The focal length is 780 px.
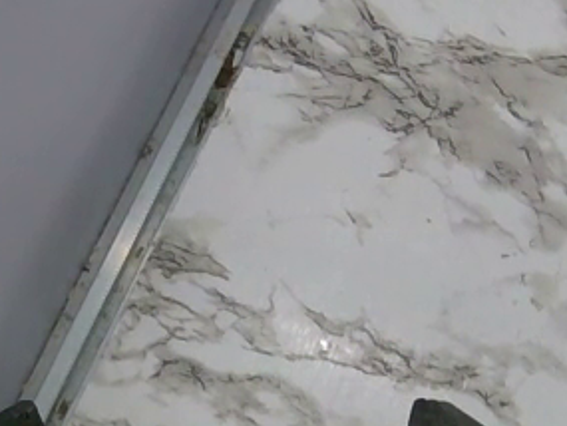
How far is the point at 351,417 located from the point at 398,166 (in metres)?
0.122

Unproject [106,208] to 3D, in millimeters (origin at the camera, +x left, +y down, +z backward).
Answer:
(89, -2, -396)

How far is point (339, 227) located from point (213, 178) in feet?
0.220

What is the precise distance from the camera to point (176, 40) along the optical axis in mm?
406

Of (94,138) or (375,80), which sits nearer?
(94,138)

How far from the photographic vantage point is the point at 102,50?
0.341 metres

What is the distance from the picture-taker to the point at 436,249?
36.7 cm

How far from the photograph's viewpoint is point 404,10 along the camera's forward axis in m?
0.407

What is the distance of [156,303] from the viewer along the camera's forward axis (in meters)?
0.373

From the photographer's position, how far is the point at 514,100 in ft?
1.266

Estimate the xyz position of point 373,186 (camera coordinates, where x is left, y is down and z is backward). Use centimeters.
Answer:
(-4.3, -1.2, -38.0)

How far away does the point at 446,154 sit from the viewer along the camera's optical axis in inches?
15.00

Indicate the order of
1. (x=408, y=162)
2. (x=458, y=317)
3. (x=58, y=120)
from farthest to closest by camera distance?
(x=408, y=162) → (x=458, y=317) → (x=58, y=120)

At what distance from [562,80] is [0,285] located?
0.276 meters

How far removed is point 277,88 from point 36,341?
6.82 inches

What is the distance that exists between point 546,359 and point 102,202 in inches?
8.82

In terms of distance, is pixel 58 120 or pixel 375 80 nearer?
pixel 58 120

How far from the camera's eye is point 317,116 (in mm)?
394

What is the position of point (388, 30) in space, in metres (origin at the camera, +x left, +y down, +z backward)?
(-0.052, -0.089, -0.405)

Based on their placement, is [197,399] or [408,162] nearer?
[197,399]

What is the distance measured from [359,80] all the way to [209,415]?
0.179 meters

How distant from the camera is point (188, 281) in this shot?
0.375m

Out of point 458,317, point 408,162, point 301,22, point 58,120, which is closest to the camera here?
point 58,120
